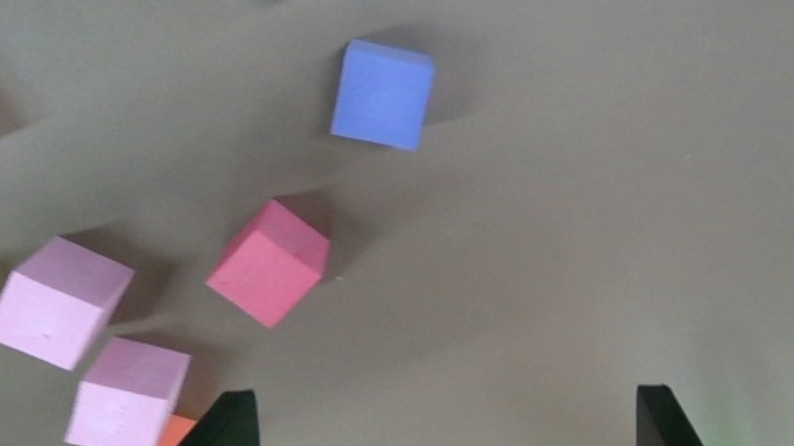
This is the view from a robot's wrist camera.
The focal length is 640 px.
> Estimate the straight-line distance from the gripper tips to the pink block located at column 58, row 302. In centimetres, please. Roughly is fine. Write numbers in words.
forty-two centimetres
